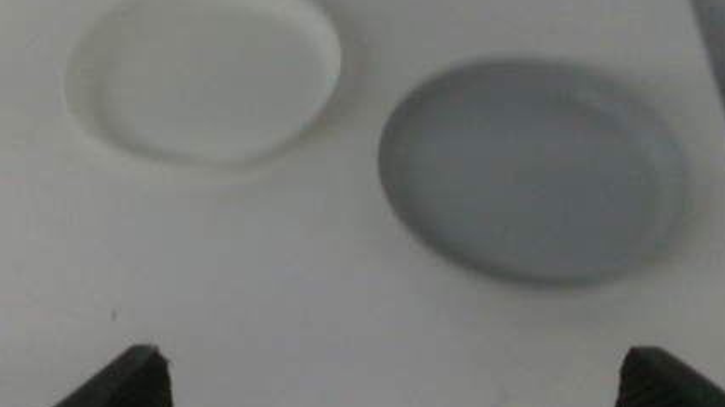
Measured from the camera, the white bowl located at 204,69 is 55.5 cm away.
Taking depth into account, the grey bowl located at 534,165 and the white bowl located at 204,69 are 24.3 cm apart.
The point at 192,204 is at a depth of 48.2 cm.
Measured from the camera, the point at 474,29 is 57.5 cm away.
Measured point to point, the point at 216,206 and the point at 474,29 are 23.8 cm apart.
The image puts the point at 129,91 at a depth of 54.3 cm.
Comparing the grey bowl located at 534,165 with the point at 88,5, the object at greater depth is the point at 88,5.
